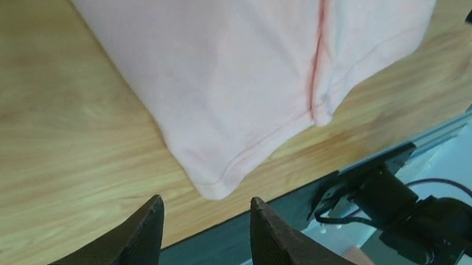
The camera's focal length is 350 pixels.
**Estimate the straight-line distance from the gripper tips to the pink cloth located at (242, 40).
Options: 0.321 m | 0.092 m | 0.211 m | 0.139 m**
0.092 m

